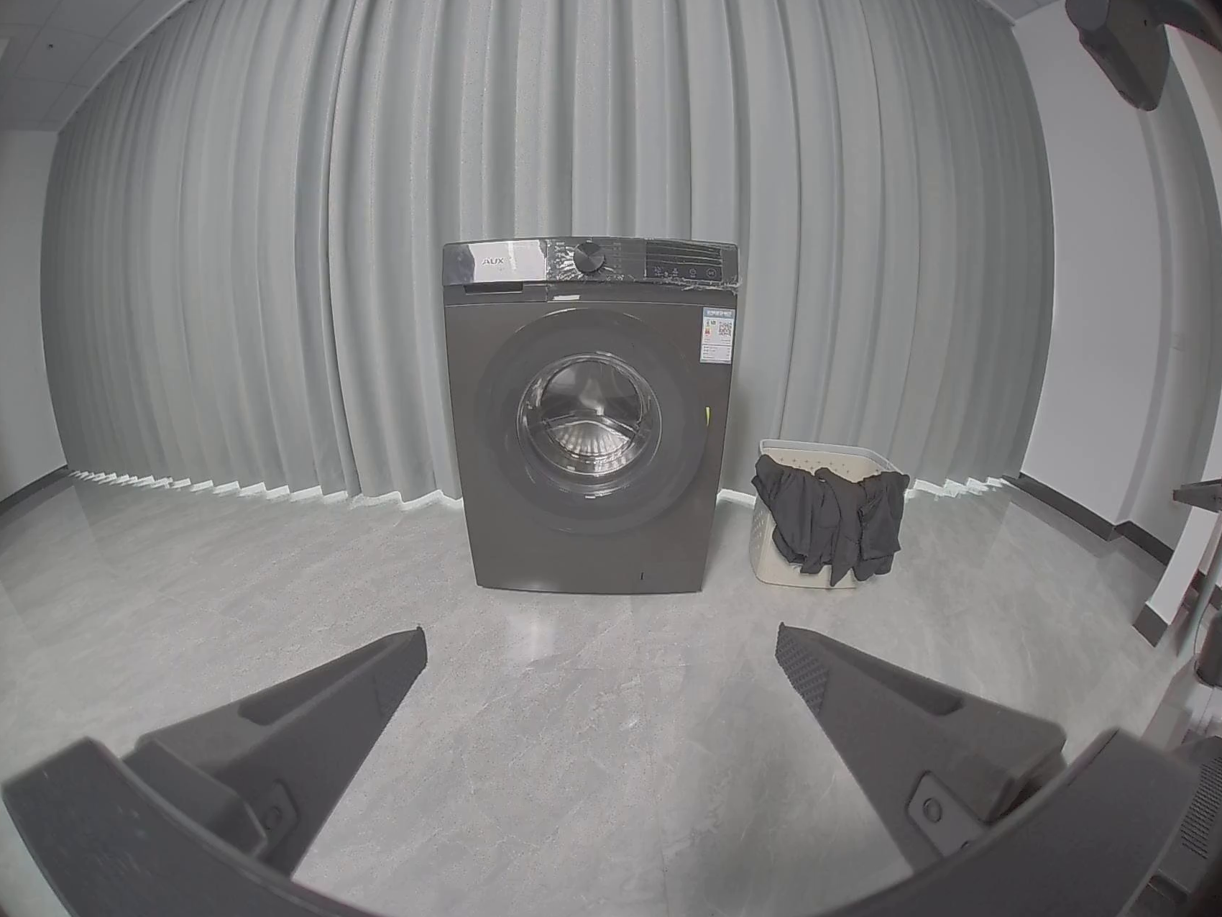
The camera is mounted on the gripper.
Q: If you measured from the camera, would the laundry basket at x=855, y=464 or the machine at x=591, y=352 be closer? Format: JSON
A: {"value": "machine"}
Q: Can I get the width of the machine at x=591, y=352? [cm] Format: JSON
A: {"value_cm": 59.1}
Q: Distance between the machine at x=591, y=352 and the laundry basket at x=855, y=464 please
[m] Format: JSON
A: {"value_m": 0.897}
